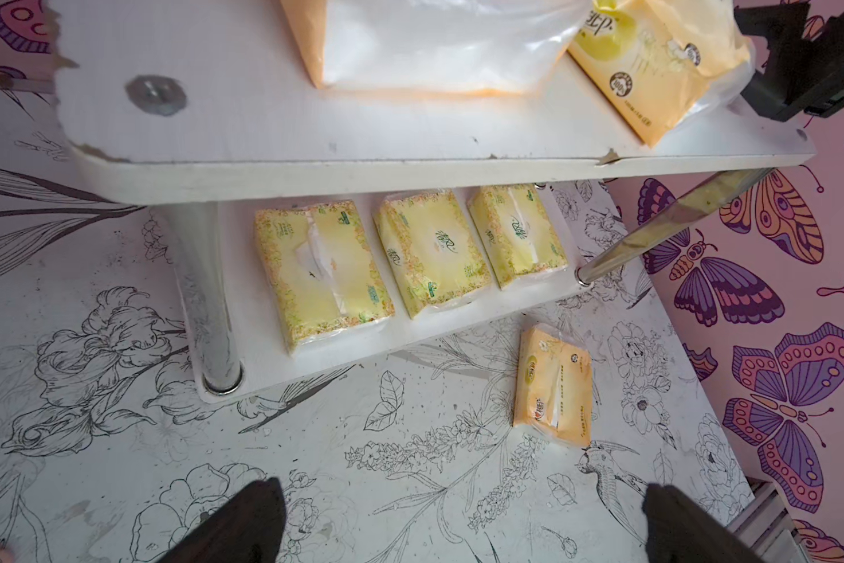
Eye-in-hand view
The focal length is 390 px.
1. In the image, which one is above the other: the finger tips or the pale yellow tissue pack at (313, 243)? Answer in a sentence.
The pale yellow tissue pack at (313, 243) appears above the finger tips in the image.
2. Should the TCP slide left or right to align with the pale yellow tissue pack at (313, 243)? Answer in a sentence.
The pale yellow tissue pack at (313, 243) is positioned to the gripper's left.
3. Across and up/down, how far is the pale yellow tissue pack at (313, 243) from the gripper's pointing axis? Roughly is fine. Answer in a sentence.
The sideways and vertical offset from the gripper's axis to the pale yellow tissue pack at (313, 243) is 14 cm to the left and 4 cm down.
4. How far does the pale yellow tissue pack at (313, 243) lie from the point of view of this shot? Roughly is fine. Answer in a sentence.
The pale yellow tissue pack at (313, 243) has a depth from the camera of 35 cm.
